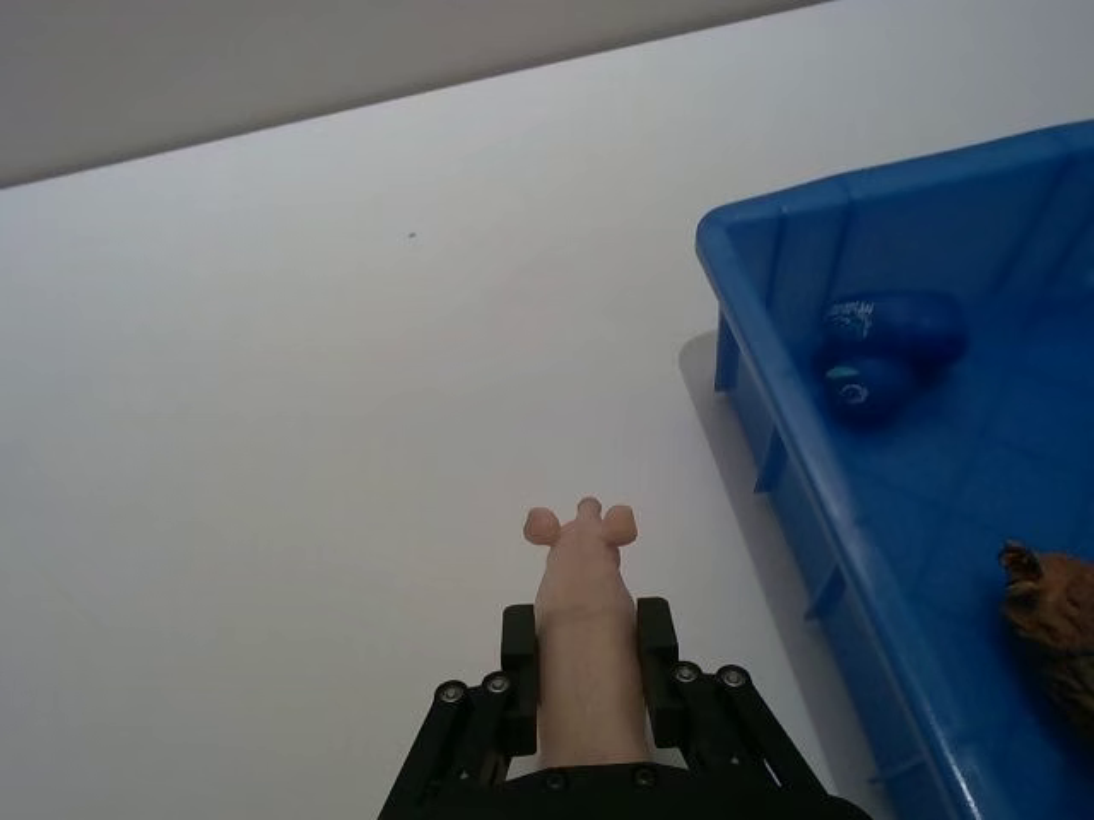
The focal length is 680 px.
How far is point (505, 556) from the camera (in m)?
0.234
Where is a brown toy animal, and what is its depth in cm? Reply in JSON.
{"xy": [1052, 617], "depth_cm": 17.3}
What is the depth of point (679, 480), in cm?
24.2
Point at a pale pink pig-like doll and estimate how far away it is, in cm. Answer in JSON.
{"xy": [585, 641], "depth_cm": 15.9}
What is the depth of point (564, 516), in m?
0.239
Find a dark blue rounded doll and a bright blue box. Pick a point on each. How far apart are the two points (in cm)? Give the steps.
Dark blue rounded doll: at (881, 351), depth ≈ 22.5 cm
Bright blue box: at (958, 566), depth ≈ 20.6 cm
Difference across the image ≈ 6.9 cm
Depth difference = 22.5 - 20.6 = 1.9 cm
Straight-line distance = √(difference across the image² + depth difference²) = √(6.9² + 1.9²) = 7.2 cm
